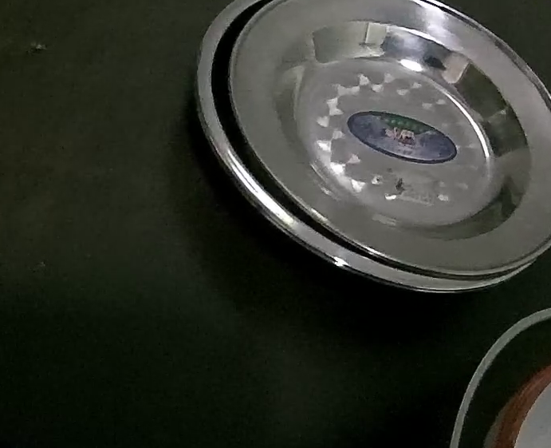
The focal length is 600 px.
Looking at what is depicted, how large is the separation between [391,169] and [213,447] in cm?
14.0

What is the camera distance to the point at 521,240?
231mm

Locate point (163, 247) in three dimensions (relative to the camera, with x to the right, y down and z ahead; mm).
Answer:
(-42, 9, 221)

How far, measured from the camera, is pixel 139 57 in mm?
268

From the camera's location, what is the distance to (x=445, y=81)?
11.29 inches

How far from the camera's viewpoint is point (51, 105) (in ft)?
0.799

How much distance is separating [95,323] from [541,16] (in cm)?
36.8

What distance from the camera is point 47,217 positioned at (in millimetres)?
216

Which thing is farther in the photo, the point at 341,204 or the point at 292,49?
the point at 292,49

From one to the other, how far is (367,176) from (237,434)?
12.1 centimetres

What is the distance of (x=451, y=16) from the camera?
28.5 cm

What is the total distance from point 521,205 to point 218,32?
149mm

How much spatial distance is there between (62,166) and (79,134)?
17mm

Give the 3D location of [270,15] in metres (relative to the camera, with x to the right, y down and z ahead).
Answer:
(-0.001, -0.096, 0.263)

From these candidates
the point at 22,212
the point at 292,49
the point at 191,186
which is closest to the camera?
the point at 22,212

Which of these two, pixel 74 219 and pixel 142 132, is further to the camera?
pixel 142 132

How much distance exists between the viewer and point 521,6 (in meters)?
0.382

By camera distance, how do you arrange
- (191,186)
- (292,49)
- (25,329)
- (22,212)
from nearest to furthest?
(25,329) → (22,212) → (191,186) → (292,49)

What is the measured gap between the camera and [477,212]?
0.830 ft

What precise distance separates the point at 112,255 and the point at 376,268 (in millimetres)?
95

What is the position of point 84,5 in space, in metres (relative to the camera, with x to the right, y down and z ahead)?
(-0.093, -0.114, 0.280)

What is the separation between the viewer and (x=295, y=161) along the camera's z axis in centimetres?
23.1
